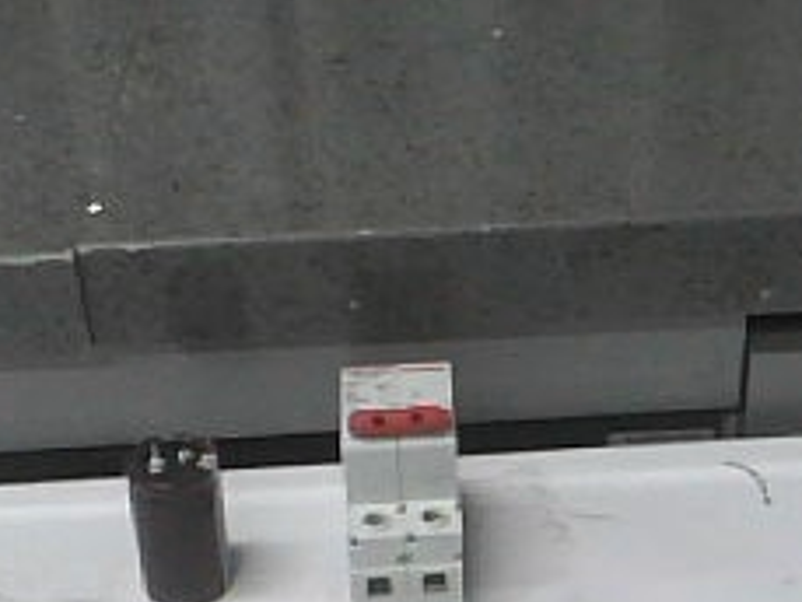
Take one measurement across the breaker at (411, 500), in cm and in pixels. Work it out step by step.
Physical size: about 3.3 cm
Opposite edges: (347, 504), (455, 498)
Apparent size = sqrt((455 - 347)^2 + (504 - 498)^2) = 108 px
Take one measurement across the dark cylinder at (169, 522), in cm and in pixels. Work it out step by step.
Physical size: about 2.7 cm
Opposite edges: (136, 526), (223, 518)
Apparent size = sqrt((223 - 136)^2 + (526 - 518)^2) = 87 px
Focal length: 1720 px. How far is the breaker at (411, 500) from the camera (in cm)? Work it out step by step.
Depth = focal length * physical size / apparent size = 1720 * 3.3 / 108 = 52.6 cm
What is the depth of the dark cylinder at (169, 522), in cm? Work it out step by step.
Depth = focal length * physical size / apparent size = 1720 * 2.7 / 87 = 53.4 cm
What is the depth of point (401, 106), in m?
0.644
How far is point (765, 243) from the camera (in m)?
0.566
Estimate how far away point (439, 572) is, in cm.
52.7
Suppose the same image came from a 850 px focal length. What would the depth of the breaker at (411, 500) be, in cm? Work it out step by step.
Depth = focal length * physical size / apparent size = 850 * 3.3 / 108 = 26.0 cm
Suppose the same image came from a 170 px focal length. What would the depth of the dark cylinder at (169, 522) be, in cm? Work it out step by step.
Depth = focal length * physical size / apparent size = 170 * 2.7 / 87 = 5.3 cm
